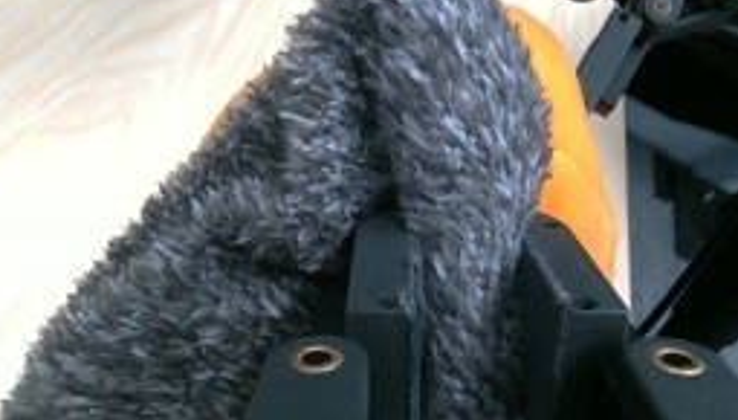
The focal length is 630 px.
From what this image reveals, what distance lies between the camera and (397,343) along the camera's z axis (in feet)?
0.253

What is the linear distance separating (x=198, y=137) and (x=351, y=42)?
0.168 meters

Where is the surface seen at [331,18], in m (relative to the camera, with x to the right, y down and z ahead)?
(-0.006, -0.034, 0.111)

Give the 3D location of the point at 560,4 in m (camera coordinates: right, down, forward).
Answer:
(0.134, -0.144, 0.435)

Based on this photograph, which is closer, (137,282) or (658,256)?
(137,282)

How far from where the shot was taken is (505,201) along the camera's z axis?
0.095 m

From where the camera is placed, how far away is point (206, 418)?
108 mm

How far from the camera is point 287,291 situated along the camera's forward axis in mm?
108

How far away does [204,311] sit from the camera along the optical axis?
0.112m

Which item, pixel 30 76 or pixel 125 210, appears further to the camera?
pixel 30 76

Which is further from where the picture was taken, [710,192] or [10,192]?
[710,192]

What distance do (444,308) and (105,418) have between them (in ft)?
0.221

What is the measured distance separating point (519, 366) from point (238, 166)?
64mm

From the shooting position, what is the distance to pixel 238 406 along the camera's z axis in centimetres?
10.6

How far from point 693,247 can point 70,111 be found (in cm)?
138.8

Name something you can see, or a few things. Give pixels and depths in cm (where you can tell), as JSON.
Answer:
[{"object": "orange plush", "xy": [562, 143]}, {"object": "grey cloth", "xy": [369, 204], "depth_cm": 10.9}]

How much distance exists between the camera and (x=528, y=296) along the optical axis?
0.290ft

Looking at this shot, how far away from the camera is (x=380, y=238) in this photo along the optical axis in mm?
96
